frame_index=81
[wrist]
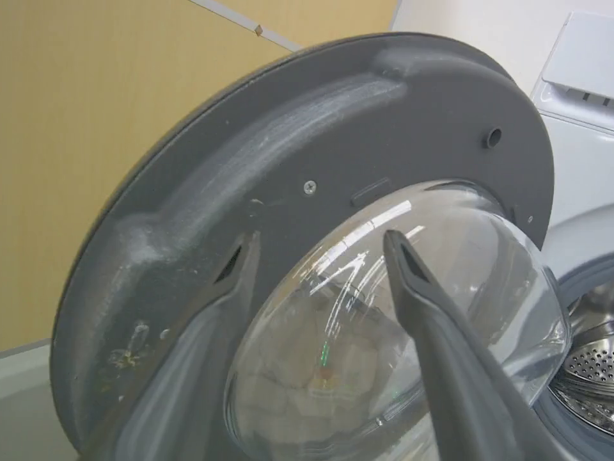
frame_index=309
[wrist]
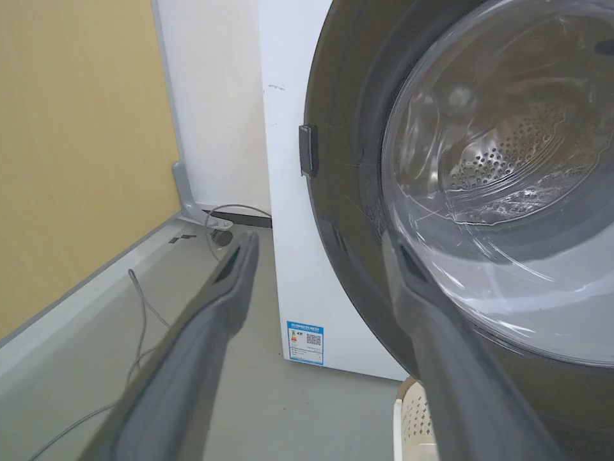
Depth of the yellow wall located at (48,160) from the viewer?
27.6 inches.

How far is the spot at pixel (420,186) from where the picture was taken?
16.7 inches.

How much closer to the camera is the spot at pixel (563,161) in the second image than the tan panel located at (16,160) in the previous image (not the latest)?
4.4 inches.

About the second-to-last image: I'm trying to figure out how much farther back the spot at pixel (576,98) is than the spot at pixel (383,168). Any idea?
6.8 inches.

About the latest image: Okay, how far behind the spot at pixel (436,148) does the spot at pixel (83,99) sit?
13.9 inches.

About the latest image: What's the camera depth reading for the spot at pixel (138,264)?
40.2 inches.

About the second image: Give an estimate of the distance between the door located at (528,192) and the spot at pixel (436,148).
5.4 inches.

